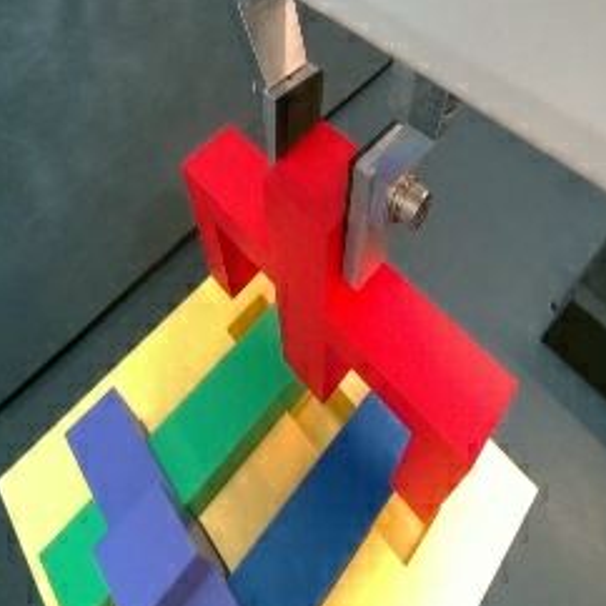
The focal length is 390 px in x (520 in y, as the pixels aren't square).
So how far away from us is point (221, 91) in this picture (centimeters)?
37.0 cm
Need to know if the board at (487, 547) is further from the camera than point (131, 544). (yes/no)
yes
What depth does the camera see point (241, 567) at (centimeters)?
18.7 cm
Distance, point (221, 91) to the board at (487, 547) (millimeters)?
346 mm
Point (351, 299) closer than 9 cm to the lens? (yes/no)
no
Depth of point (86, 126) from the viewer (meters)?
0.316 m
